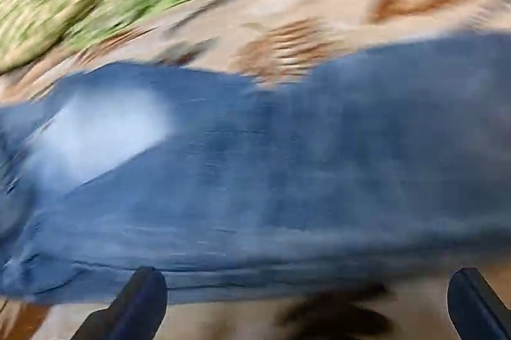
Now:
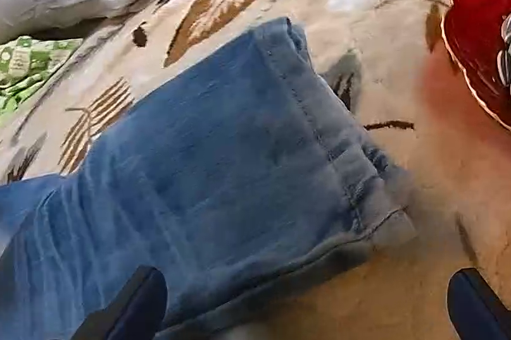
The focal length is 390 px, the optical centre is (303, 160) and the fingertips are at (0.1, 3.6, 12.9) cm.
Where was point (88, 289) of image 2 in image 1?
[274, 199]
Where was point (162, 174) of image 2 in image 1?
[392, 122]
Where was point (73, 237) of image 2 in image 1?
[275, 143]
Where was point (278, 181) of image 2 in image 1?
[501, 165]
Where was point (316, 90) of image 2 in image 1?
out of view
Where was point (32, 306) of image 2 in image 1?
[197, 194]
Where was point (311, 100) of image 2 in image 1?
out of view
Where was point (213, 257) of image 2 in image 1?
[416, 208]
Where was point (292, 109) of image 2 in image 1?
out of view
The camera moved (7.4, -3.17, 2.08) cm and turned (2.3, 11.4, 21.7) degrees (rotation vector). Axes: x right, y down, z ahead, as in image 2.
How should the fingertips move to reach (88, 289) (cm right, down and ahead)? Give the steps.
Match in image 1: (274, 199)
Lens distortion: too large to triangulate
Depth by eye ~ 17.6 cm
Right of the camera ~ -11.4 cm
Down from the camera ~ 6.9 cm
From the fingertips = (right, down, depth) - fingertips = (-11.4, 6.9, 17.6) - (0.1, 3.6, 12.9) = (-11.5, 3.3, 4.7) cm
Between the fingers? no
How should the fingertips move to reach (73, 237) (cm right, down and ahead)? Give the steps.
Match in image 1: (275, 143)
Lens distortion: too large to triangulate
Depth by eye ~ 19.5 cm
Right of the camera ~ -13.4 cm
Down from the camera ~ 4.5 cm
From the fingertips = (right, down, depth) - fingertips = (-13.4, 4.5, 19.5) - (0.1, 3.6, 12.9) = (-13.5, 0.9, 6.6) cm
Between the fingers? no
